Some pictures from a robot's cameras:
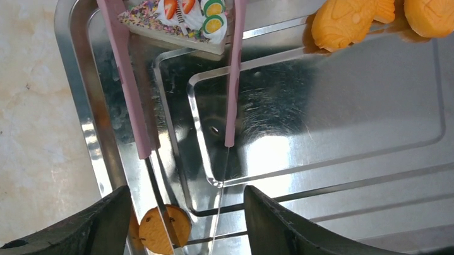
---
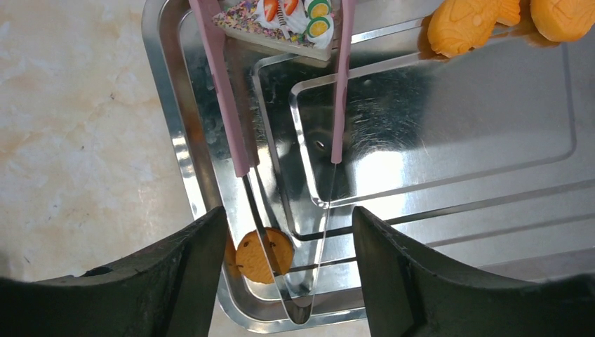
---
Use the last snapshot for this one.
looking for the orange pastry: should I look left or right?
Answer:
Right.
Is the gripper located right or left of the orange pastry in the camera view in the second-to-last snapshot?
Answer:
Left.
